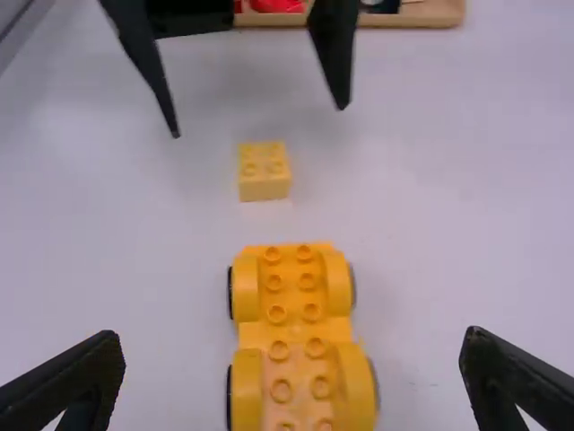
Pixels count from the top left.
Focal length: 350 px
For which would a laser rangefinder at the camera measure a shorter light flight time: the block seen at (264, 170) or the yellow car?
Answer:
the yellow car
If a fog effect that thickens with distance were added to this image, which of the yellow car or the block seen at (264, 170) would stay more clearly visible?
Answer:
the yellow car
